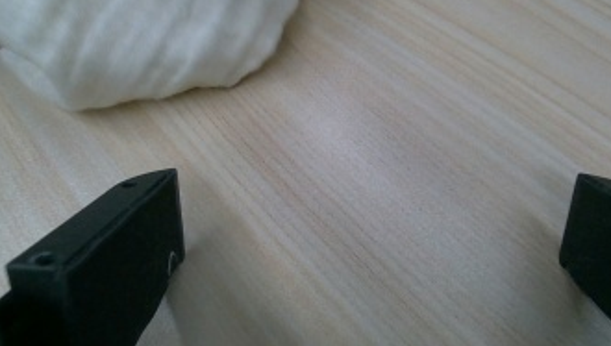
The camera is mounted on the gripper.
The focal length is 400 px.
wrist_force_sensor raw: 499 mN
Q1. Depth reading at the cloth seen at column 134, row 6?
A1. 10.2 centimeters.

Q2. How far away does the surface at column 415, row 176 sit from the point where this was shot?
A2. 10.6 centimeters.

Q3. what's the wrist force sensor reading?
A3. 499 mN

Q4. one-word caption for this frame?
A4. Gripper

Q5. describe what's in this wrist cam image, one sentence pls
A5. Two black gripper fingers are open over a light wood-grain surface, with part of a white cloth at the top left.

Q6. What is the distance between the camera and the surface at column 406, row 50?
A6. 12.4 centimeters.

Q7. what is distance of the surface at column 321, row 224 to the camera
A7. 10.2 centimeters.

